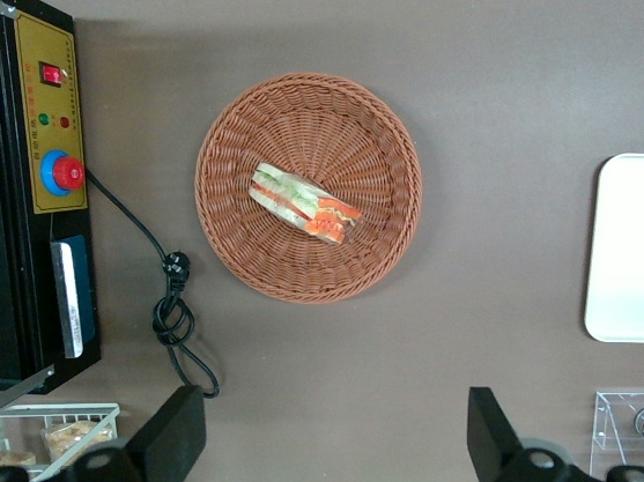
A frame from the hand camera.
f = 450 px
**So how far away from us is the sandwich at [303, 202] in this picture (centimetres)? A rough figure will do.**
52 cm

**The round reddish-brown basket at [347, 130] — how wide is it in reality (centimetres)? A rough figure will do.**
29 cm

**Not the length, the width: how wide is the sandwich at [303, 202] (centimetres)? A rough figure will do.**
6 cm

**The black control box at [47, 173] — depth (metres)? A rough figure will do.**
0.55 m

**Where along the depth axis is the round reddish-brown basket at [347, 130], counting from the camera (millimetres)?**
599 mm

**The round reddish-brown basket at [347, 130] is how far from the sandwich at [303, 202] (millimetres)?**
141 mm

